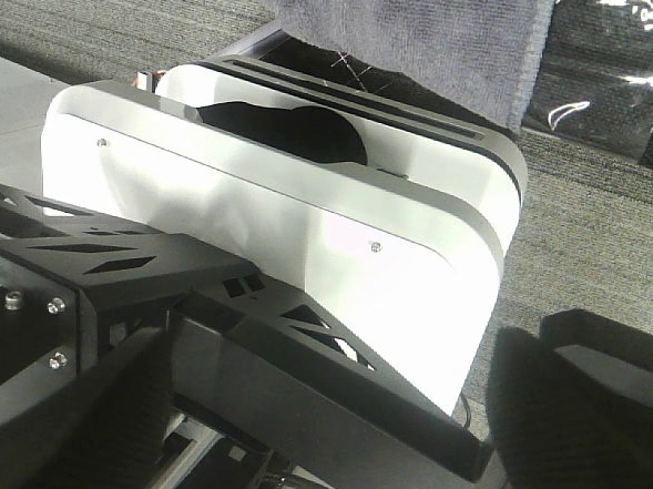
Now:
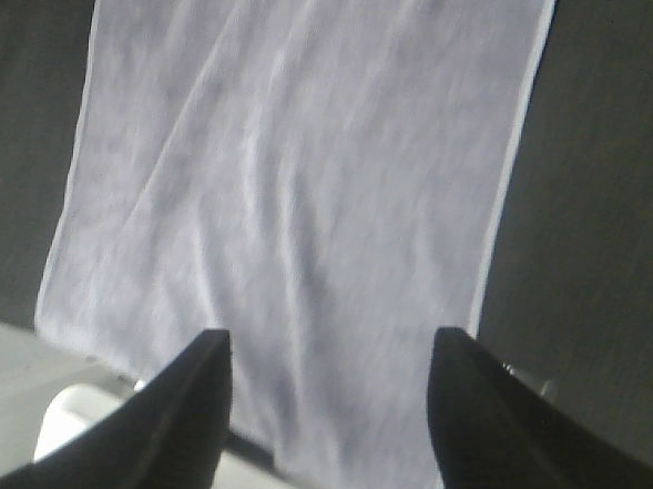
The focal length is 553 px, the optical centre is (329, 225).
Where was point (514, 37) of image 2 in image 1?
out of view
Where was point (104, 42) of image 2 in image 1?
out of view
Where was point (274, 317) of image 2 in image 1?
out of view
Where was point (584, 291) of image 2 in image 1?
out of view
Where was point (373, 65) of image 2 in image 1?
out of view
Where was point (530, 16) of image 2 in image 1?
out of view
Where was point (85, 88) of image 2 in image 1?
out of view
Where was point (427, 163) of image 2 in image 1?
out of view
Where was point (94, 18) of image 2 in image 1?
out of view
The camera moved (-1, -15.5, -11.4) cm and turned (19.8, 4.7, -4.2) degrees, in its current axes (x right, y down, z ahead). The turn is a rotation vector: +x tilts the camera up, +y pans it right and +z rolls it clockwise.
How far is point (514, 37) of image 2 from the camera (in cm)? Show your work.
Match in image 1: out of view, so can't triangulate
Depth by eye ≈ 31.2 cm
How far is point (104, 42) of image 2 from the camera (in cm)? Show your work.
Match in image 1: out of view, so can't triangulate
Depth by eye ≈ 41.0 cm
